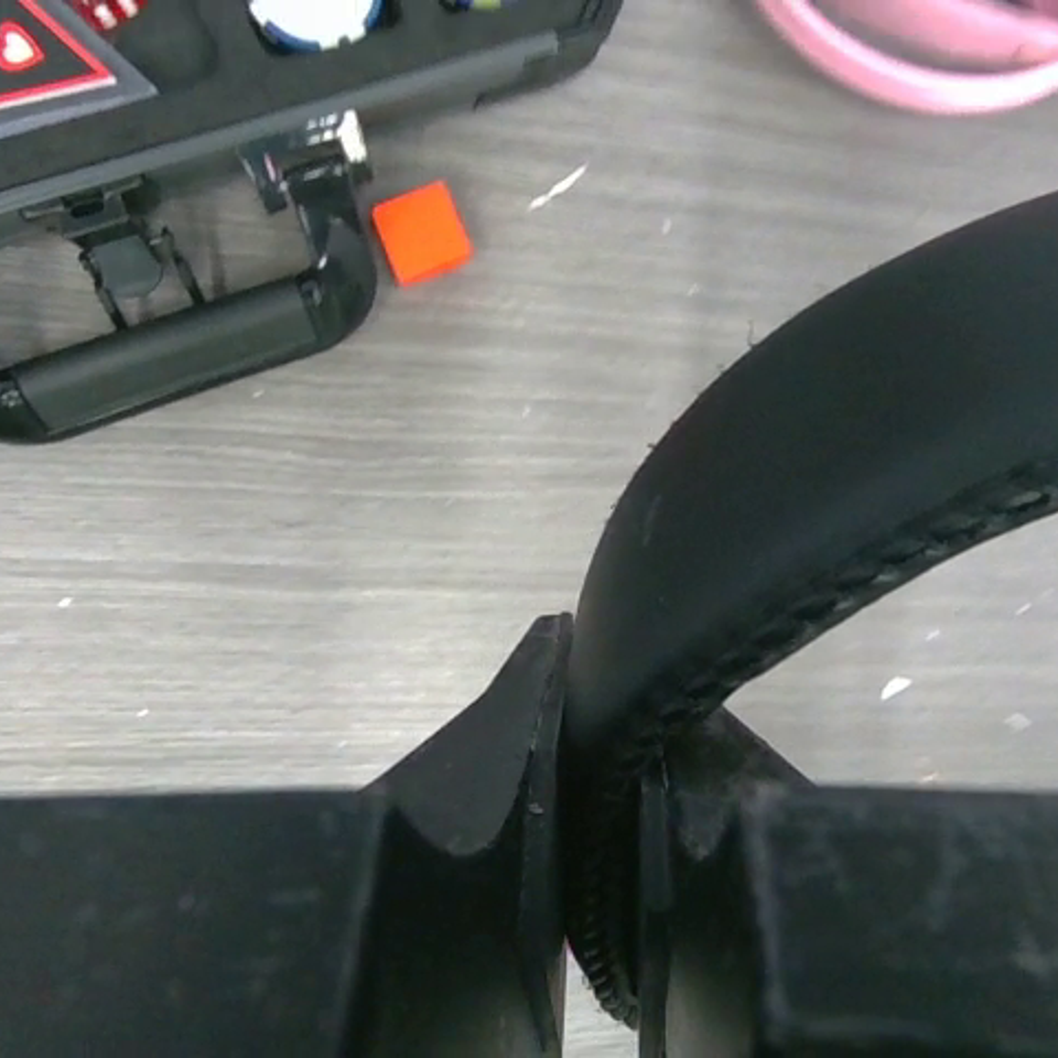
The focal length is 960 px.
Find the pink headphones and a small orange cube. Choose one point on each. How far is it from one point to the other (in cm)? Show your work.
Pink headphones: pixel (1026, 45), depth ≈ 32.0 cm
Small orange cube: pixel (417, 219), depth ≈ 30.6 cm
Difference in the image plane ≈ 21.3 cm
Depth difference = 32.0 - 30.6 = 1.4 cm
Total distance = sqrt(difference in the image plane^2 + depth difference^2) = sqrt(21.3^2 + 1.4^2) = 21.3 cm
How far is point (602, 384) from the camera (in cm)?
35.3
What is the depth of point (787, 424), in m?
0.08
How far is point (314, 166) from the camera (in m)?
0.28
